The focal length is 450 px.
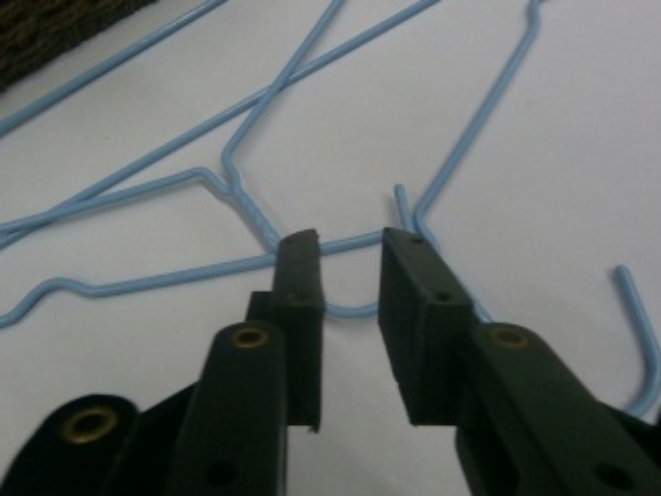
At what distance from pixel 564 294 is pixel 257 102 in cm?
16.0

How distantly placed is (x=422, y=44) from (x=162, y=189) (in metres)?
0.147

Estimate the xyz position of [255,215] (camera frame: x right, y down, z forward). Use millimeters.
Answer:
(-32, -14, 188)

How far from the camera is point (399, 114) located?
0.694 feet

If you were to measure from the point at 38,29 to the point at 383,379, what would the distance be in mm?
243

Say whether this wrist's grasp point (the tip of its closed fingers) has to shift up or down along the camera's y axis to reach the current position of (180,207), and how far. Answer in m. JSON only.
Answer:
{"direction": "up", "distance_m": 0.025}

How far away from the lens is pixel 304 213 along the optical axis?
7.63 inches

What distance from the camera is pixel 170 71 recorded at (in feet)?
0.766

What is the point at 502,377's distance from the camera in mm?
62

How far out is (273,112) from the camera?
0.713ft

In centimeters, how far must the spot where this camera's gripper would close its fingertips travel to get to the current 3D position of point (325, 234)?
7.8

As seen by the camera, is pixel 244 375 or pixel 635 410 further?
pixel 635 410

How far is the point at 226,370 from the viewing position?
0.063m

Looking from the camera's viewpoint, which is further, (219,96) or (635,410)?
(219,96)

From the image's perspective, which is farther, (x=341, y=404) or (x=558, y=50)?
(x=558, y=50)

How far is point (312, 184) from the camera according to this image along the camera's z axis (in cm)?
19.9

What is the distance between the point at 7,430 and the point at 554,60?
0.935 ft

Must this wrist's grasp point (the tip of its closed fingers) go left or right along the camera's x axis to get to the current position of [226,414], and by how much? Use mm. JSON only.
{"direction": "left", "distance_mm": 16}

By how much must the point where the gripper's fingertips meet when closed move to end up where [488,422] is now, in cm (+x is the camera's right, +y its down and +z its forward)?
(1.9, 1.9, -4.8)

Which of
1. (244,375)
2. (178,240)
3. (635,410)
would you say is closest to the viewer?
(244,375)

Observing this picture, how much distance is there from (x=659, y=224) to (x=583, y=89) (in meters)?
0.070

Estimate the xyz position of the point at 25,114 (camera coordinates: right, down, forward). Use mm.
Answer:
(-159, -70, 225)

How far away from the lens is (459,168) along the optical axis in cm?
19.8

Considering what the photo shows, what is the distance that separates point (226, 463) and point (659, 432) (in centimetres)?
5.5

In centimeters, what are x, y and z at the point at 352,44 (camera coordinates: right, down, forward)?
(1.1, -10.5, 23.1)

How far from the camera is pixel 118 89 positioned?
0.230 m

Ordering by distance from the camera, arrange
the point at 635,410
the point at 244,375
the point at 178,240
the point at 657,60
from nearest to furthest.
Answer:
the point at 244,375
the point at 635,410
the point at 178,240
the point at 657,60
